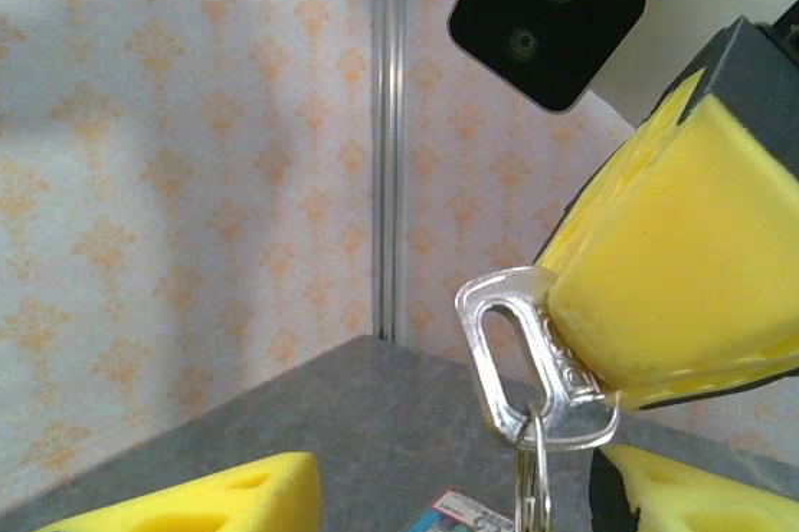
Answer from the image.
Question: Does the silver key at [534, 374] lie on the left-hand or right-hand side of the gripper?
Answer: Right

